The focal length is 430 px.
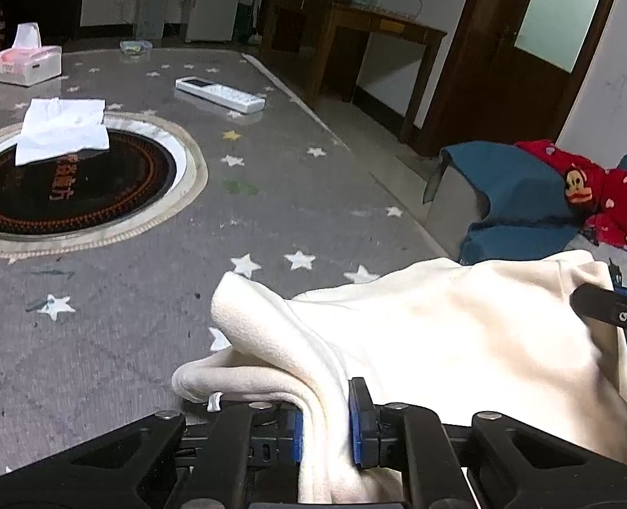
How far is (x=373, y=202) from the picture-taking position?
449mm

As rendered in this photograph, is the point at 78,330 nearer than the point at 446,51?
Yes

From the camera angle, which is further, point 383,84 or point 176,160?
point 383,84

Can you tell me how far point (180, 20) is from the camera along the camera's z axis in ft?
12.922

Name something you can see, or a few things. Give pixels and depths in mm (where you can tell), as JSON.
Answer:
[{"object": "round black hotplate inset", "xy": [67, 191], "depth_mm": 362}, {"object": "white remote", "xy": [219, 95], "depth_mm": 594}, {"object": "white folded cloth", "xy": [62, 128], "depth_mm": 450}, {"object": "grey star-patterned table", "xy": [96, 317], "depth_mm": 251}, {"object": "cream-white garment", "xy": [446, 340]}]

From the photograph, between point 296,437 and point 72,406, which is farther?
point 72,406

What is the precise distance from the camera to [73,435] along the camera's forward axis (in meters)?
0.184

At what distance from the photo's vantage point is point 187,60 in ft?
2.604

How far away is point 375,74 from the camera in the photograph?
281.8 centimetres

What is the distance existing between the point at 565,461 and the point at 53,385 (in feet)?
0.806

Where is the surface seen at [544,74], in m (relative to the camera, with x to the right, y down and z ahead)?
(1.208, -0.981, 1.882)

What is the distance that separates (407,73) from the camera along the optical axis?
8.264 feet

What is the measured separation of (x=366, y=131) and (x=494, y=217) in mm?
1728

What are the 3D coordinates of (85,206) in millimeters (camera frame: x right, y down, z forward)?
(-208, -46, 348)

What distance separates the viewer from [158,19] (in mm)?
3843

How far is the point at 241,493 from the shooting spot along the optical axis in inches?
2.48

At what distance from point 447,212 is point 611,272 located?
21.24 inches

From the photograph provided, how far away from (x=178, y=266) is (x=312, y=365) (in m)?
0.202
